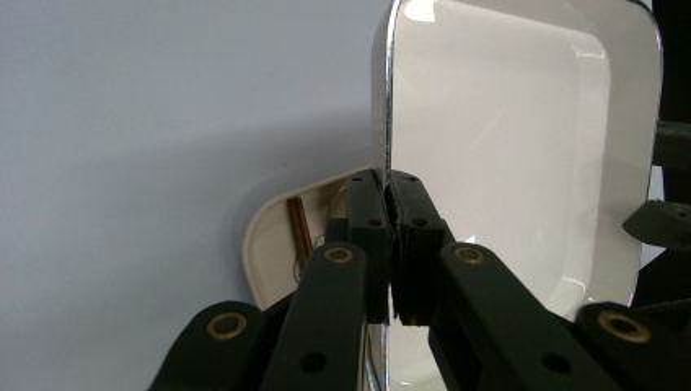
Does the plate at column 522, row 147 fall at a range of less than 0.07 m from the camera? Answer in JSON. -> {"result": false}
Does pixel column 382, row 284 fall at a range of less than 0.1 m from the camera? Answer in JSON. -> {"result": true}
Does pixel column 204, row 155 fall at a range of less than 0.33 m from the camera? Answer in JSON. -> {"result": true}
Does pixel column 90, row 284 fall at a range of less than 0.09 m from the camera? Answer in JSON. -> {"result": false}
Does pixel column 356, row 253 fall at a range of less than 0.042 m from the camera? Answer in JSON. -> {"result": false}
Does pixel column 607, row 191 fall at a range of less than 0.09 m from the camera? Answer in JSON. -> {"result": false}
